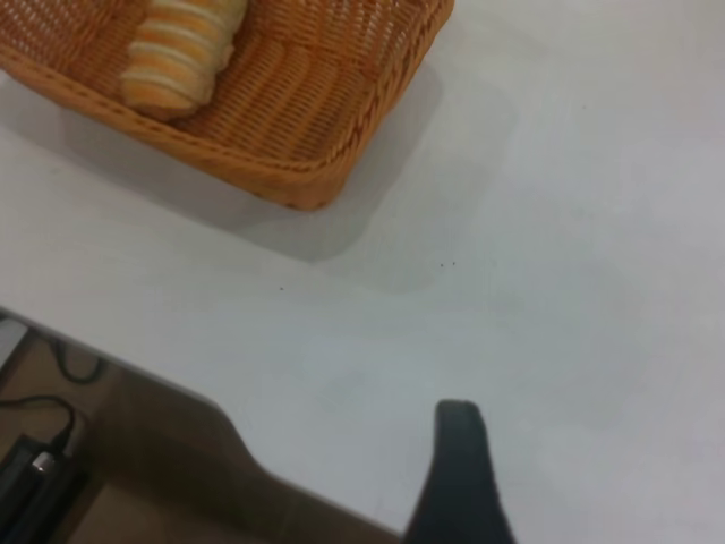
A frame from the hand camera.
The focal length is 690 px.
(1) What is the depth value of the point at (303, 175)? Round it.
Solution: around 15 inches
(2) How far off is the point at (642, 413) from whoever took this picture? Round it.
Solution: around 17 inches
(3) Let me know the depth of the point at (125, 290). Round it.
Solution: around 18 inches
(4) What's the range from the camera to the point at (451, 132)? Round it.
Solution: around 20 inches
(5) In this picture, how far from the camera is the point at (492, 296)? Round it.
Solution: around 18 inches
